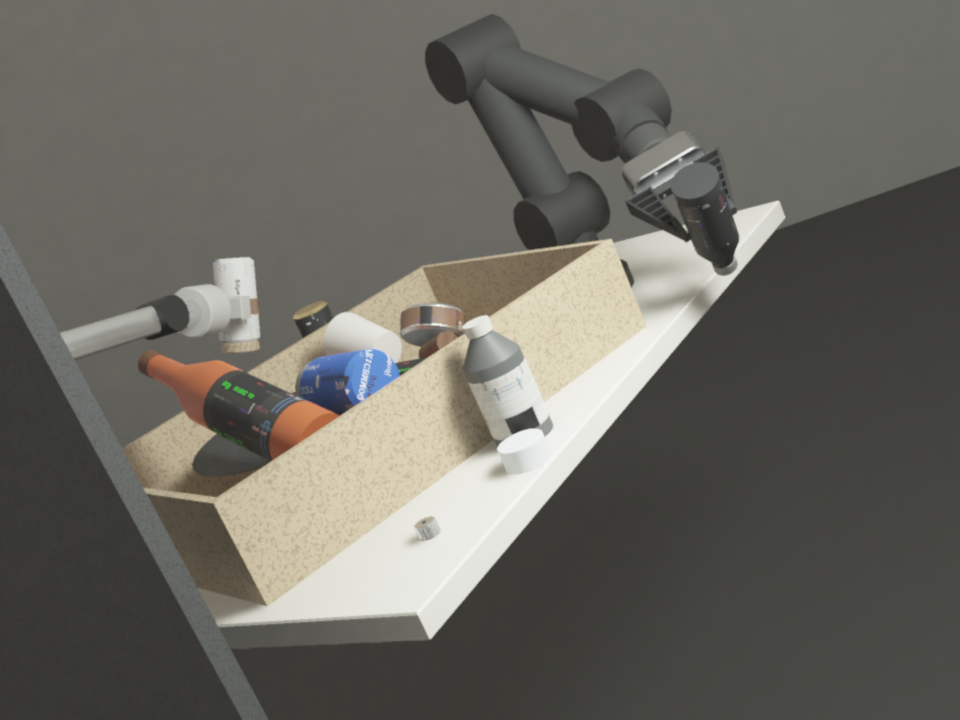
Prompt: closer one? the can at pixel (430, 322) / the gear at pixel (427, 528)
Response: the gear

Prompt: Who's farther from the camera here, the point at (789, 393) or the bottle at pixel (238, 404)?
Response: the point at (789, 393)

Prompt: Which of these is closer to the viewer: the point at (944, 627) or the point at (928, 111)?
Response: the point at (944, 627)

Prompt: Say the depth of the point at (427, 326).
Response: about 1.66 m

Prompt: How far off is the point at (519, 272) from whoever took this picture?
Response: about 1.73 m

Prompt: Distance of the point at (251, 320) from the lens?
Response: about 1.99 m

